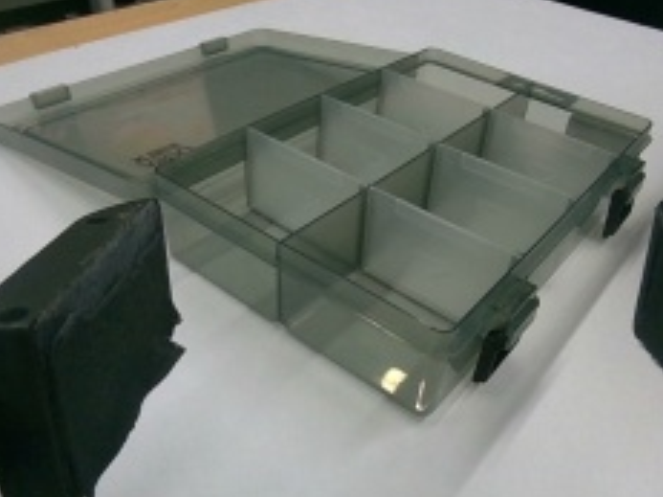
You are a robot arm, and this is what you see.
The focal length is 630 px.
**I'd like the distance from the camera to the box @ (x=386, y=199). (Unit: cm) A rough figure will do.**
23

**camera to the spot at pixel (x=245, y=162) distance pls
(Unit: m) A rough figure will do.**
0.27

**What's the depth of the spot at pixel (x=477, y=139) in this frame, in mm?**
294

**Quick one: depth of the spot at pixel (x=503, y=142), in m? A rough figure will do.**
0.29

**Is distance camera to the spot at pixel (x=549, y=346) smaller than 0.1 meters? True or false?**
false

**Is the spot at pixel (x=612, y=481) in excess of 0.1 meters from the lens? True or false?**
true

